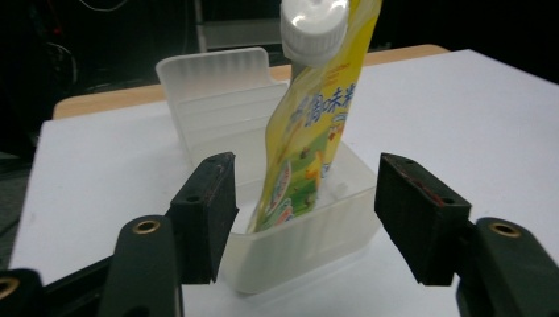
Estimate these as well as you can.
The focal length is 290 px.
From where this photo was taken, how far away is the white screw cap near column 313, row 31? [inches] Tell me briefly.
Somewhere near 3.2 inches.

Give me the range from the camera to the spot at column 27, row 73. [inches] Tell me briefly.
It's about 48.7 inches away.

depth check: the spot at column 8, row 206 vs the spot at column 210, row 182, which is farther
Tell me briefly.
That would be the spot at column 8, row 206.

